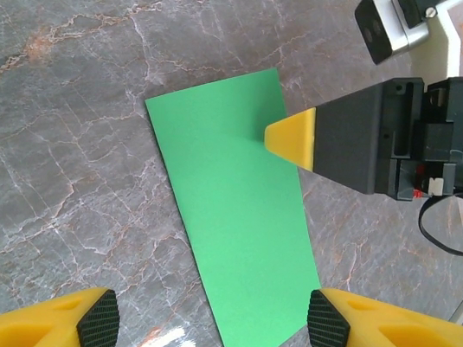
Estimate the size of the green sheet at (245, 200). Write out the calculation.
Real size ≈ 20.1 cm
Edge pixels: (210, 83), (287, 340)
Size in pixels = √((287 − 210)² + (340 − 83)²) = 268 px
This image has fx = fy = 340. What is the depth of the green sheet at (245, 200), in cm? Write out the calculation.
Distance from the camera = focal length × real size ÷ size in pixels = 340 × 20.1 ÷ 268 = 25.5 cm
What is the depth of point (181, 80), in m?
0.226
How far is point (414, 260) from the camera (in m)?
0.412
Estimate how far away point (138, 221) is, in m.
0.197
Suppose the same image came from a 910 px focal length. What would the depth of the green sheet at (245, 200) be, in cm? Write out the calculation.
Distance from the camera = focal length × real size ÷ size in pixels = 910 × 20.1 ÷ 268 = 68.2 cm
